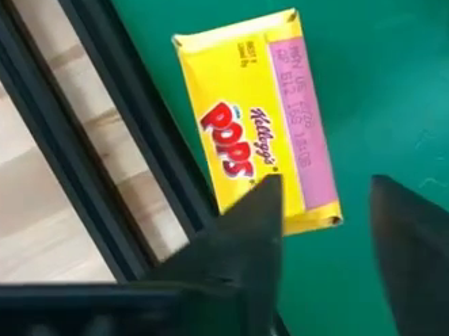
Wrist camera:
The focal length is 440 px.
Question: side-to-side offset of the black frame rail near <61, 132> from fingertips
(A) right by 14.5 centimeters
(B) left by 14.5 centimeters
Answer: B

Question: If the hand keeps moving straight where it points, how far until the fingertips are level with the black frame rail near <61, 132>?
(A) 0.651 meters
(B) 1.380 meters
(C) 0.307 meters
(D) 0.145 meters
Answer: D

